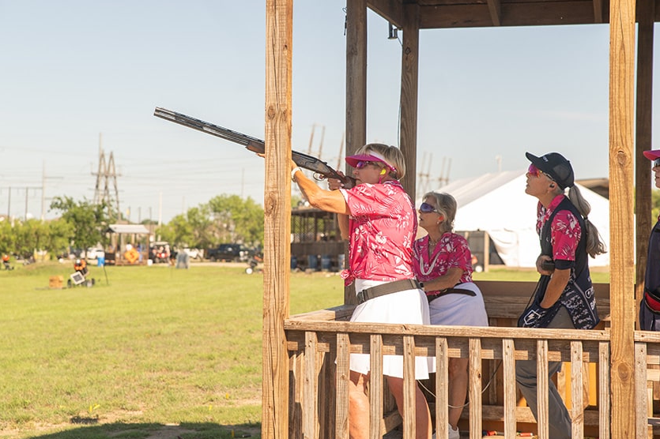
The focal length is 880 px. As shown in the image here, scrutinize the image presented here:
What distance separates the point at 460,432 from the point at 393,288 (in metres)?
2.25

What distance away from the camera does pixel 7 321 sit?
1848 cm

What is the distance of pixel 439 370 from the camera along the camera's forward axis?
401 cm

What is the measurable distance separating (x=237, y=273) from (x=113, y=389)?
114 feet

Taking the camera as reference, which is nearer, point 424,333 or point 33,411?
point 424,333

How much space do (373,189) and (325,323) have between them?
0.72 metres

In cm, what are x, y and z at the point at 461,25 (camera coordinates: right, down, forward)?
(105, -156, 703)

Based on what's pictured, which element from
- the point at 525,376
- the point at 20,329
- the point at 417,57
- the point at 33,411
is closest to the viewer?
the point at 525,376

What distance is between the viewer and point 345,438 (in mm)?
4244

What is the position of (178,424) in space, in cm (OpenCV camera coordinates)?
(-149, 201, 859)

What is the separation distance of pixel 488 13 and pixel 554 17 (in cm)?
52

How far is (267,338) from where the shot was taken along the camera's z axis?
4292 mm

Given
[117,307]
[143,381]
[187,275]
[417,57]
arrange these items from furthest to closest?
1. [187,275]
2. [117,307]
3. [143,381]
4. [417,57]

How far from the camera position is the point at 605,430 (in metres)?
3.77

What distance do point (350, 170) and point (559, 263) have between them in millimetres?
1528

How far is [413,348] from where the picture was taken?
13.4 ft

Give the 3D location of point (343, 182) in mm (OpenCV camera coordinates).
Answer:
(76, -209, 4972)

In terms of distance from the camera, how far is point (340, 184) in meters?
5.00

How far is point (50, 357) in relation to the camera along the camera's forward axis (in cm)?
1319

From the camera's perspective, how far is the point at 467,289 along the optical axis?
5.78 metres

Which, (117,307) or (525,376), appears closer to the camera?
(525,376)

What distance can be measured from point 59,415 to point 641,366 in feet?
22.3
